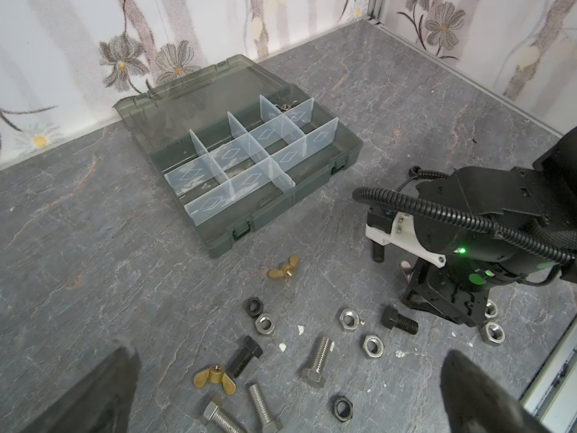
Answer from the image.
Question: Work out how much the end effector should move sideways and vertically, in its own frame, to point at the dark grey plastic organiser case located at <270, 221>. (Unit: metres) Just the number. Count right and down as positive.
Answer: [-0.02, 0.17]

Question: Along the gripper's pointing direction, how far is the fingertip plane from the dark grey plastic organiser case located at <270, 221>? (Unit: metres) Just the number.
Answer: 0.34

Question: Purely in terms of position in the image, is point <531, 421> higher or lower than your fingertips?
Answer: lower

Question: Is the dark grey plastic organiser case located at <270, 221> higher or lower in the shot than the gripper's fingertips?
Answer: higher

